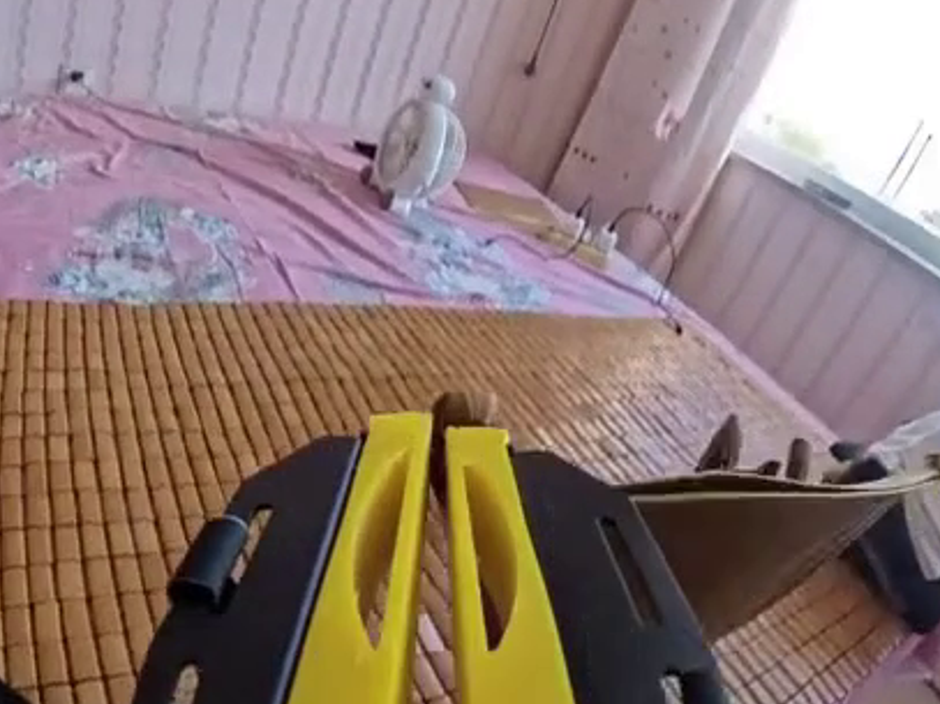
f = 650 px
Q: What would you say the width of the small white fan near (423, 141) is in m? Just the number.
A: 0.25
